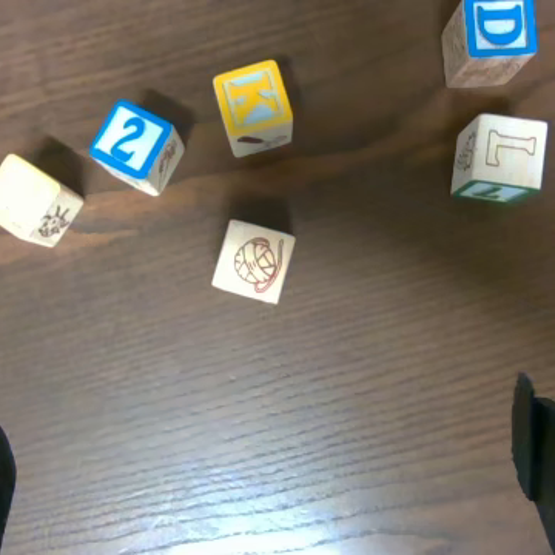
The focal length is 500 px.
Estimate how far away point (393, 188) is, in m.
0.250
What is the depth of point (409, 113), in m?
0.253
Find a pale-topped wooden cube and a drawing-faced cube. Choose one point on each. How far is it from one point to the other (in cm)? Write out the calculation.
Pale-topped wooden cube: pixel (28, 202), depth ≈ 22.5 cm
Drawing-faced cube: pixel (500, 141), depth ≈ 21.9 cm
Offset across the image ≈ 21.2 cm
Depth offset = 22.5 - 21.9 = 0.6 cm
Straight-line distance = √(offset across the image² + depth offset²) = √(21.2² + 0.6²) = 21.2 cm
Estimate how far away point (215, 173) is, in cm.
25.4
